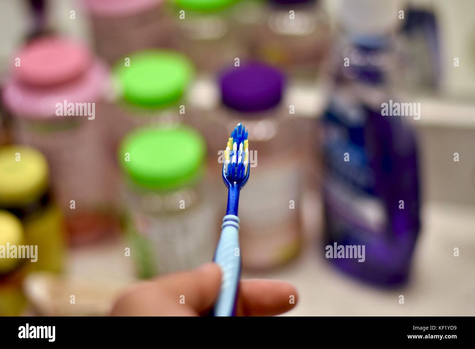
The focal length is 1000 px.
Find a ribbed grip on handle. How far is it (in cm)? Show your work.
Position in the image: (228, 266)
Edges: (226, 315), (231, 214)
Apparent size = sqrt((231 - 226)**2 + (315 - 214)**2) = 101 px
Physical size ~ 4.8 cm
Distance = focal length * physical size / apparent size = 1000 * 4.8 / 101 = 47.5 cm
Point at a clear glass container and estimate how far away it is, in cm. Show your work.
Position in the image: (265, 164)
Edges: (248, 64), (275, 265)
Apparent size = sqrt((275 - 248)**2 + (265 - 64)**2) = 203 px
Physical size ~ 15.1 cm
Distance = focal length * physical size / apparent size = 1000 * 15.1 / 203 = 74.4 cm
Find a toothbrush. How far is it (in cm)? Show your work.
Position in the image: (232, 221)
Edges: (225, 315), (239, 123)
Apparent size = sqrt((239 - 225)**2 + (315 - 123)**2) = 193 px
Physical size ~ 9.2 cm
Distance = focal length * physical size / apparent size = 1000 * 9.2 / 193 = 47.7 cm
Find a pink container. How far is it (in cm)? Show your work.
Position in the image: (65, 126)
Edges: (41, 38), (95, 238)
Apparent size = sqrt((95 - 41)**2 + (238 - 38)**2) = 207 px
Physical size ~ 16.0 cm
Distance = focal length * physical size / apparent size = 1000 * 16.0 / 207 = 77.3 cm
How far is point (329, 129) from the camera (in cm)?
73.8
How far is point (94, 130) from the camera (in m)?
0.795
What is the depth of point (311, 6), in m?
0.805
